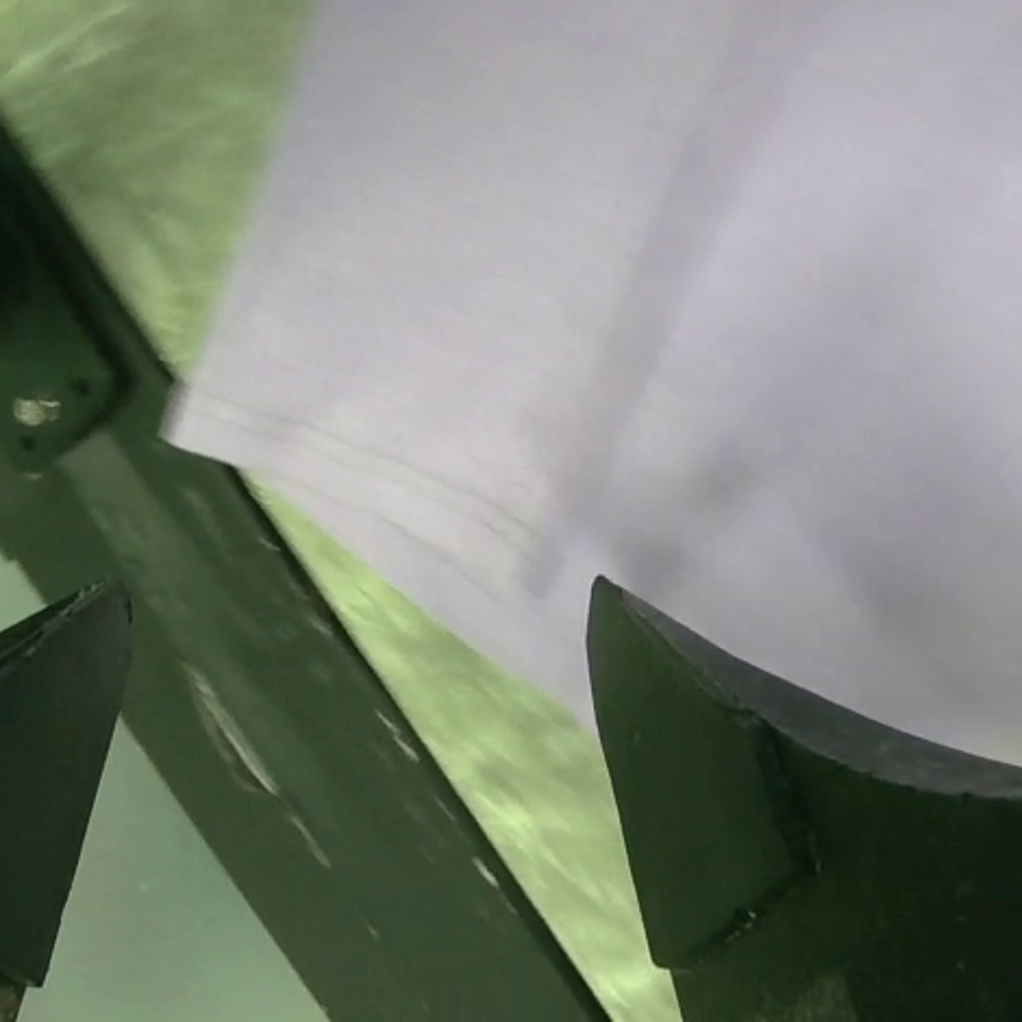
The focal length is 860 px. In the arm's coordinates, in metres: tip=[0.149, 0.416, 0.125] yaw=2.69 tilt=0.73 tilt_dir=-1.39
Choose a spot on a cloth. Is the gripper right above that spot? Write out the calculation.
Cloth: at (651, 283)
Where the gripper would land: (552, 456)
Offset right in the image ≈ 0.023 m
Offset up in the image ≈ 0.048 m
Image right, in the arm's axes = (cos(yaw), sin(yaw)) = (cos(2.69), sin(2.69)) = (-0.900, 0.436)
Image up, in the arm's axes = (-sin(yaw), cos(yaw)) = (-0.436, -0.900)
Move = offset right × image right + offset up × image up = 0.023 × (-0.900, 0.436) + 0.048 × (-0.436, -0.900) = (-0.042, -0.033) m
New position = tip + move = (0.149, 0.416) + (-0.042, -0.033) = (0.107, 0.383) m
Distance to move = √((-0.042)² + (-0.033)²) = 0.053 m
Lined up (within 0.02 m)? 0.053 ≥ 0.02, so no
